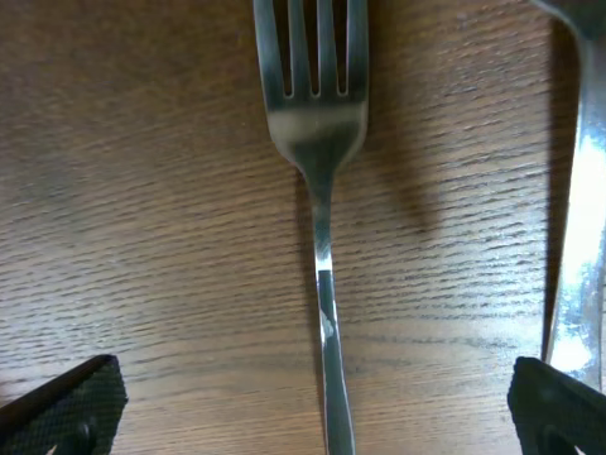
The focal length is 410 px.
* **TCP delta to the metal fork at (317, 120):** 0.001 meters to the right, 0.053 meters up, 0.031 meters forward
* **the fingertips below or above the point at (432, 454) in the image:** above
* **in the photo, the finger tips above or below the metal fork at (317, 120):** below
